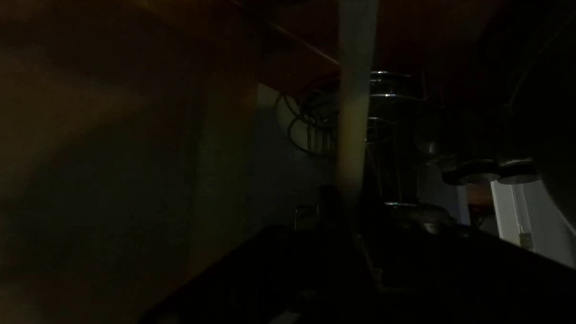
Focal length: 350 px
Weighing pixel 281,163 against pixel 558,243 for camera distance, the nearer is pixel 281,163.
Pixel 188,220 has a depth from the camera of 215 millimeters.
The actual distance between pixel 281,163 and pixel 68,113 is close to 253 millimeters.
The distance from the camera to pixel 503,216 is 1216 millimeters.
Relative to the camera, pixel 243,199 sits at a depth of 244 millimeters.
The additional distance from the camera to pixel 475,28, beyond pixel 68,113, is 103 millimeters.
